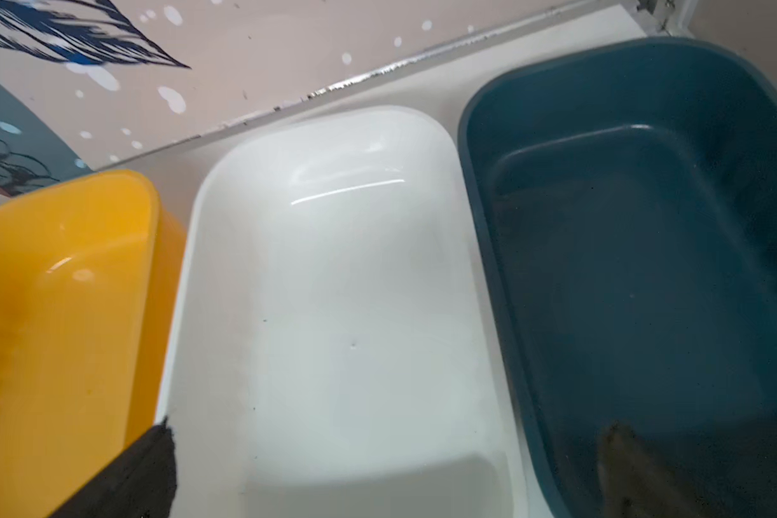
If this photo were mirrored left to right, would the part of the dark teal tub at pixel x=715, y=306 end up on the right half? no
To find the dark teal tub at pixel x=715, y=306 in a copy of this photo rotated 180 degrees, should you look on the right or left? left
